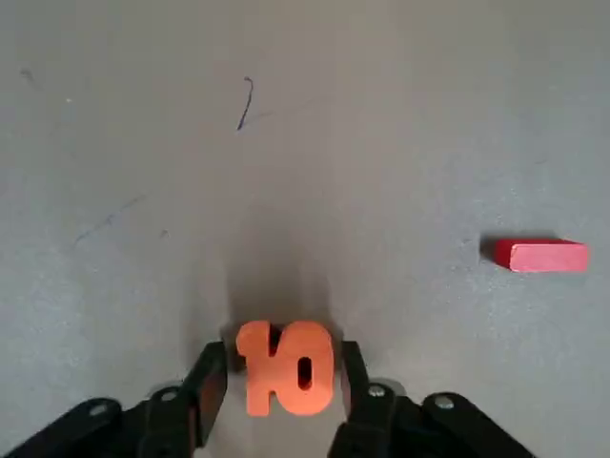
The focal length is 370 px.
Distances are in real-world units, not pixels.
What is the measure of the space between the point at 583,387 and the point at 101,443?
0.193m

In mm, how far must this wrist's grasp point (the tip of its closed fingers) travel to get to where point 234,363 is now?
23

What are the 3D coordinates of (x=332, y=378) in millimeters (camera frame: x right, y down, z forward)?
(11, 61, 151)

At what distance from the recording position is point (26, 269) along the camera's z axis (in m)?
0.152

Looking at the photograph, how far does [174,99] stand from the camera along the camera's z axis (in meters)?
0.146

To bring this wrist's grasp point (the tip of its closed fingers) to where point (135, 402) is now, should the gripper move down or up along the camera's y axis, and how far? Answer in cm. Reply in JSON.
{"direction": "down", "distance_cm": 2.1}

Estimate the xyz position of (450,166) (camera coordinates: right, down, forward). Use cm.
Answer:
(6.0, -2.7, 15.3)

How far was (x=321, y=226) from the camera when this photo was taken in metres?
0.154

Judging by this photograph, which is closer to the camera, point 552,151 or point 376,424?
point 376,424

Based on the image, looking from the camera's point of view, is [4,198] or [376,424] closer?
[376,424]

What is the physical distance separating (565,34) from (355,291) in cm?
13.4

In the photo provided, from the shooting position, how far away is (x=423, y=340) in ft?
0.529

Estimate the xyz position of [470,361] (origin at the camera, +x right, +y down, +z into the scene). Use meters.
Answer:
(0.073, 0.058, 0.163)

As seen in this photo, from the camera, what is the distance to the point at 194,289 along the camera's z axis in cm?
15.6

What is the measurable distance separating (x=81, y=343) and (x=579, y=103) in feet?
0.761

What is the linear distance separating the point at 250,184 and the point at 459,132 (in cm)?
8.9

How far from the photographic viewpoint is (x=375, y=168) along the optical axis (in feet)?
0.499

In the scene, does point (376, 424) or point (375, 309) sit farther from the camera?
point (375, 309)

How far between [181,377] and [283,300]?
0.185 ft

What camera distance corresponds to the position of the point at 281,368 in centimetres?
15.0

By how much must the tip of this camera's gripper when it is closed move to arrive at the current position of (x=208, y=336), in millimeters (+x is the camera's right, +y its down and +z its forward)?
(-34, -9, 3)

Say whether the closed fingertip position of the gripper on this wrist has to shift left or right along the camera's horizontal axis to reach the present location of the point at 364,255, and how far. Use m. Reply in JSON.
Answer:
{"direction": "right", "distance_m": 0.033}

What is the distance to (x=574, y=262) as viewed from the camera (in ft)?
0.481

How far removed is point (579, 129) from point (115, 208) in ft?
0.639

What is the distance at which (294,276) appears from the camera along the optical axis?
0.513ft
